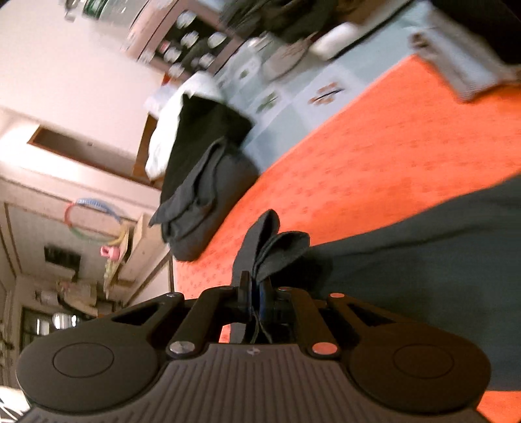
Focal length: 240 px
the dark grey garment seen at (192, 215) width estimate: 0.091 m.
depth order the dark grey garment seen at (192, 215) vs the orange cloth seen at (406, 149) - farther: The dark grey garment.
